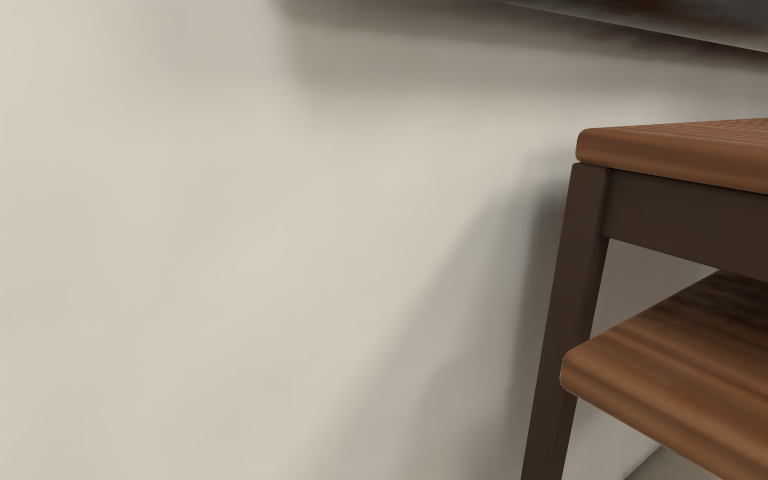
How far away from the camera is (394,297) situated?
459 millimetres

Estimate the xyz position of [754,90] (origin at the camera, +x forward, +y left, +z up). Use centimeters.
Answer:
(89.2, -69.6, 28.1)

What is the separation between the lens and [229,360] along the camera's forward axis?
36.7cm

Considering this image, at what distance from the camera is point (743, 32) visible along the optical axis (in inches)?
24.16

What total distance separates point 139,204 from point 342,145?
0.501ft

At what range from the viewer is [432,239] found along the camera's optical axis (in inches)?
18.45

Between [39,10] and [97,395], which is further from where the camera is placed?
[97,395]

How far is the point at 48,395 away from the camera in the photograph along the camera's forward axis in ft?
0.970

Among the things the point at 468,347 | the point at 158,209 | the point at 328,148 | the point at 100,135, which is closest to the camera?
the point at 100,135

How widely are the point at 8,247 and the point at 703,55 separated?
87.7 centimetres

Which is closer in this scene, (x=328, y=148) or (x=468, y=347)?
(x=328, y=148)

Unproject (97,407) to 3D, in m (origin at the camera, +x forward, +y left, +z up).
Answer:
(0.316, 0.191, -0.112)

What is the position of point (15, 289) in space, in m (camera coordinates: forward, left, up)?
(0.270, 0.209, -0.028)

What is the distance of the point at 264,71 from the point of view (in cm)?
32.1

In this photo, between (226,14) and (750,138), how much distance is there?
455 mm

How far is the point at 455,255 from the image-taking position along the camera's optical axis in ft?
1.630

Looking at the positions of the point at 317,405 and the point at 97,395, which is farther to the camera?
the point at 317,405

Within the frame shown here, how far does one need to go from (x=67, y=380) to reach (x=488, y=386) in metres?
0.466

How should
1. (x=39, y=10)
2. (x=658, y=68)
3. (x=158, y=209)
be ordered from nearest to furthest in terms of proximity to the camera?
(x=39, y=10)
(x=158, y=209)
(x=658, y=68)

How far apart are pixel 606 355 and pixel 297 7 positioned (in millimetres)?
371

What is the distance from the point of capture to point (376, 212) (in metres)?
0.415

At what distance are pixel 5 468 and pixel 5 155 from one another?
19.3 centimetres

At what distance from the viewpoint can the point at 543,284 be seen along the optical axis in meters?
0.622
